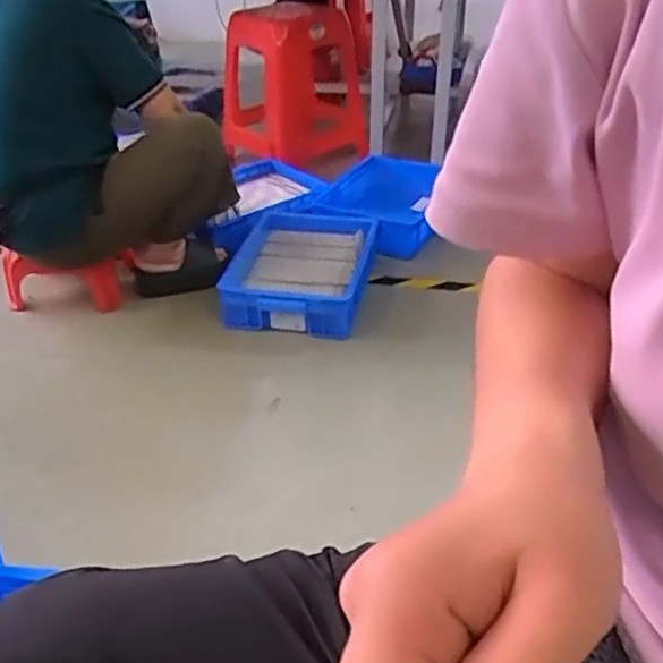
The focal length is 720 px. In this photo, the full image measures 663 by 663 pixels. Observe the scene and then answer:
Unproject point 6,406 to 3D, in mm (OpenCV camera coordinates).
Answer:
(-654, 151, 1440)

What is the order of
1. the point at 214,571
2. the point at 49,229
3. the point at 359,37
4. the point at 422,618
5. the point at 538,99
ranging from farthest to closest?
1. the point at 359,37
2. the point at 49,229
3. the point at 214,571
4. the point at 538,99
5. the point at 422,618

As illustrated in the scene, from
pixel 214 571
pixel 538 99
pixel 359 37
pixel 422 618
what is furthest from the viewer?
pixel 359 37

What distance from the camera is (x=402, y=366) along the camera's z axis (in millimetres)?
1716

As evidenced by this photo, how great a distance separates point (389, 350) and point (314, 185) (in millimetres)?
518

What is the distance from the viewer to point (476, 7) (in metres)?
2.409

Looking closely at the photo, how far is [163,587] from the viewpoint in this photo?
47.0 cm

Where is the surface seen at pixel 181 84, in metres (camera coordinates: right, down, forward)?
(-0.484, -0.798, 2.366)

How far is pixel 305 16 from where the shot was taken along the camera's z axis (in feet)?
7.171

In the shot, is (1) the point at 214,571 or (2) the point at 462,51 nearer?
(1) the point at 214,571

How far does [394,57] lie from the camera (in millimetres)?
2323

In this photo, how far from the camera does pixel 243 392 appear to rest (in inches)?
59.38

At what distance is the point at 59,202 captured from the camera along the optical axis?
1.358 meters

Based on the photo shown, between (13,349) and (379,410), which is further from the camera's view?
(379,410)

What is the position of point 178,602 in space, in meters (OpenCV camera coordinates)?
(-0.098, 0.174, 0.456)

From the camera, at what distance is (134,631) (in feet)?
1.433

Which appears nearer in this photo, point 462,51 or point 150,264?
point 150,264

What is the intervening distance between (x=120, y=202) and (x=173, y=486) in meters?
0.593

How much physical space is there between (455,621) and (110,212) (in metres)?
1.397

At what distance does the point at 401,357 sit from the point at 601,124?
4.845 ft

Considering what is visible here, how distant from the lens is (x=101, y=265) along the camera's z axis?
1567 millimetres

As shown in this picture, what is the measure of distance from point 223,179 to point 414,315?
541 millimetres

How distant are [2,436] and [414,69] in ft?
5.689
